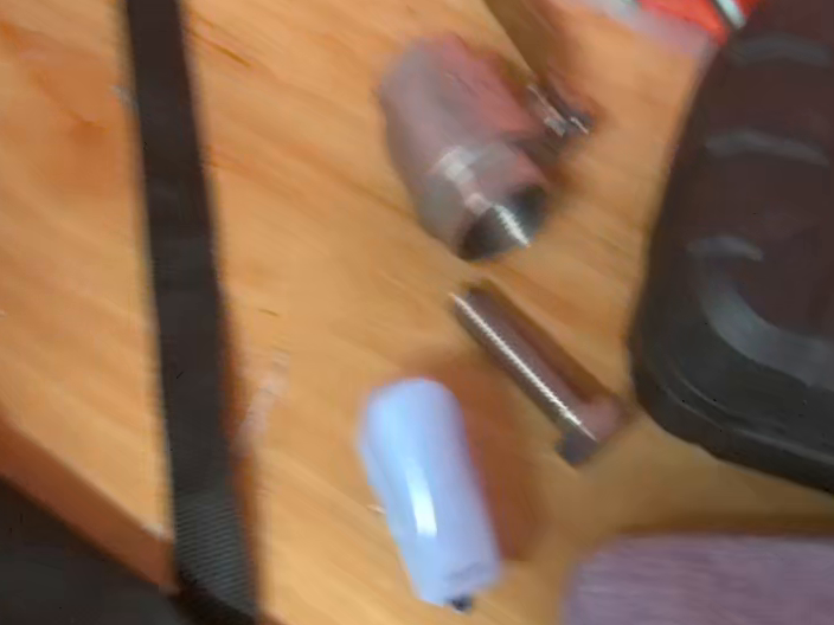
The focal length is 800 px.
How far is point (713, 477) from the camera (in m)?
0.248
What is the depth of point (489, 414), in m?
0.257
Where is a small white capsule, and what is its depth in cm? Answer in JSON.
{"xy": [429, 491], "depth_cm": 21.5}
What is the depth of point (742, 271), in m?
0.201
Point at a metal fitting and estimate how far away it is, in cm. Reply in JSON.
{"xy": [467, 143], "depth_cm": 24.5}
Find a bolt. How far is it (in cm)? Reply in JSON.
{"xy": [533, 372], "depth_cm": 24.9}
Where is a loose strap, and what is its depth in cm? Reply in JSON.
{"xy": [168, 220], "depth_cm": 28.5}
